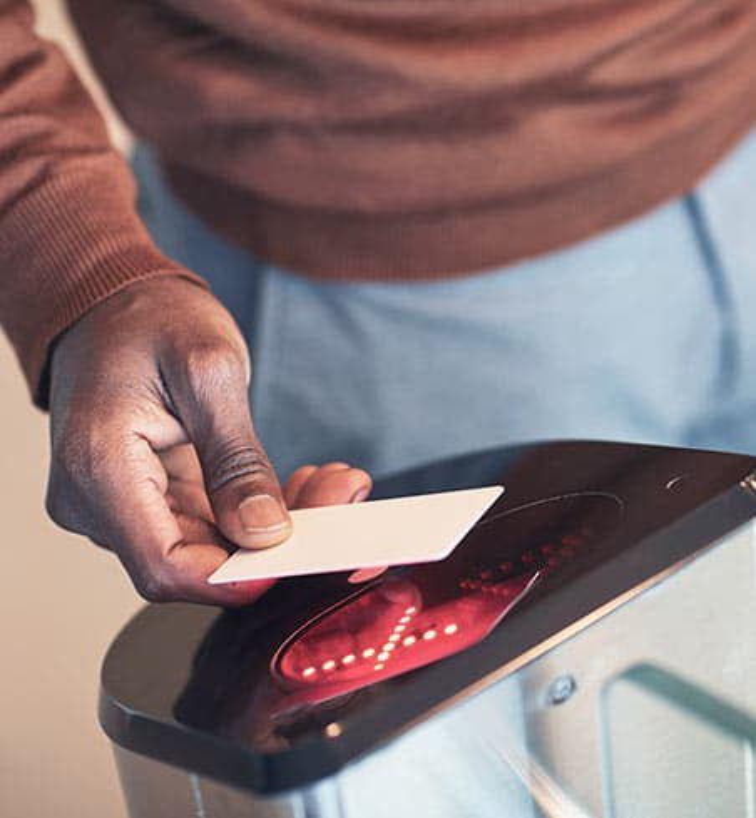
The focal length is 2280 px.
how far away is the white card from the camera in this shot
Use centimetres.

I'd say 73.3 centimeters.

